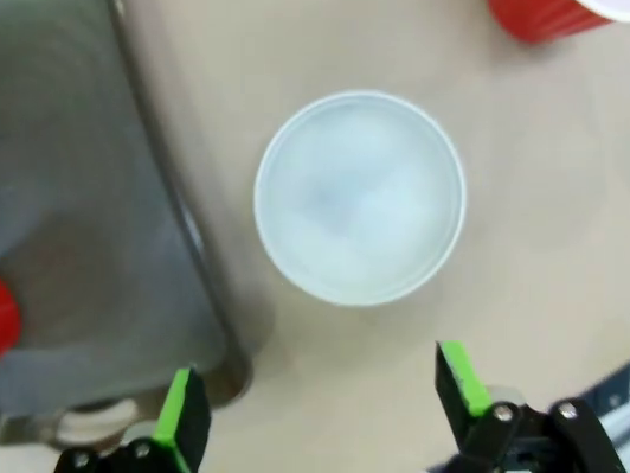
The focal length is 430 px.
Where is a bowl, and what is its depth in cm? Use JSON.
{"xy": [360, 199], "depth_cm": 27.0}
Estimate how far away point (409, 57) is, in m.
0.27
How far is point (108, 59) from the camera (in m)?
0.26
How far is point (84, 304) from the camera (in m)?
0.27
